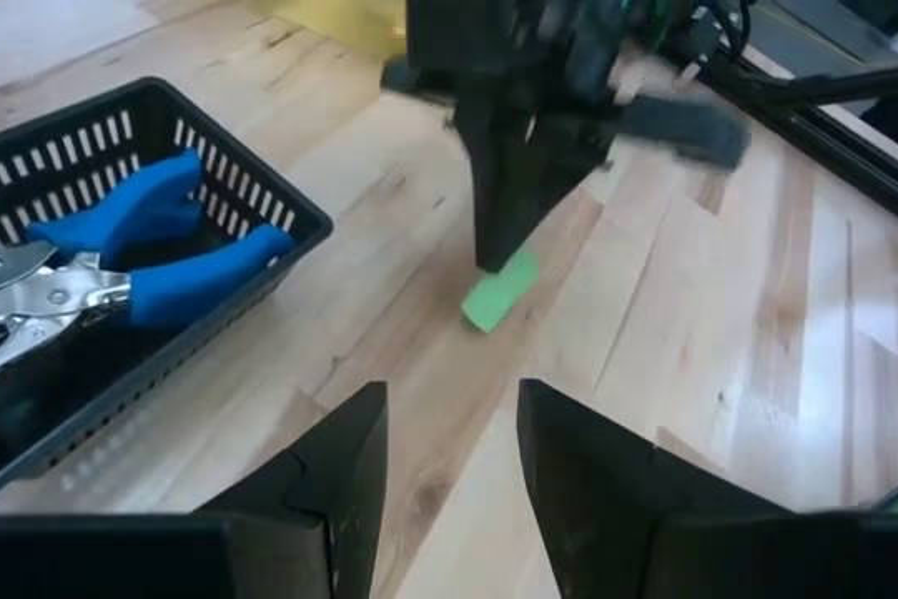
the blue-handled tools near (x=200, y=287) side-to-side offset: 3.6 inches left
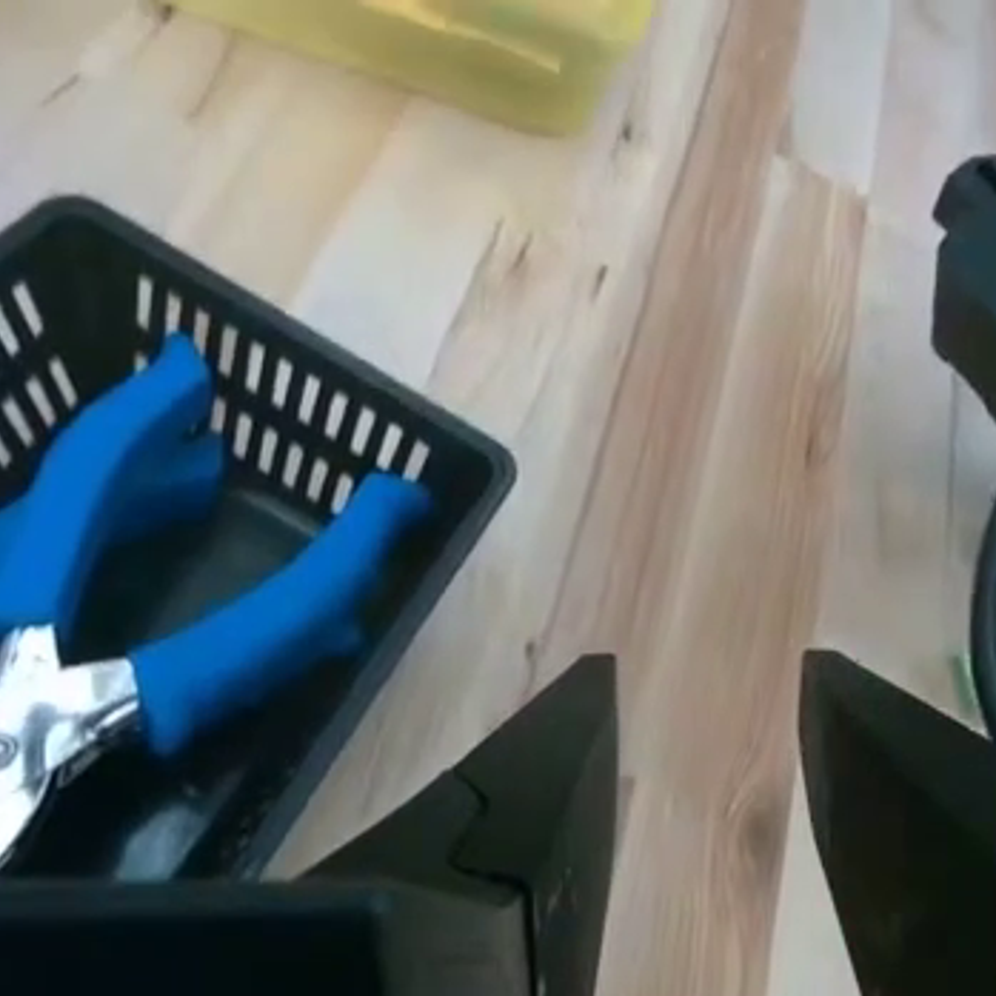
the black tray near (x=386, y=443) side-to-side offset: 2.7 inches left
